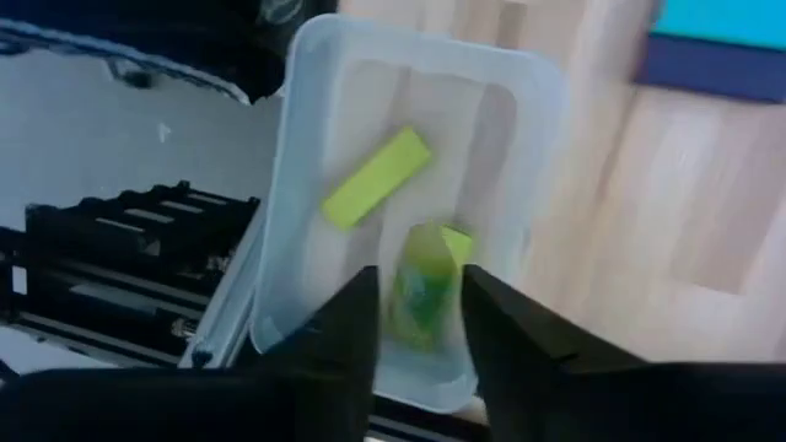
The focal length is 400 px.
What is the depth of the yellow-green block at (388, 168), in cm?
25.2
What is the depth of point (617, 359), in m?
0.06
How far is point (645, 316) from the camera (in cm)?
25.2
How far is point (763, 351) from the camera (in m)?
0.24
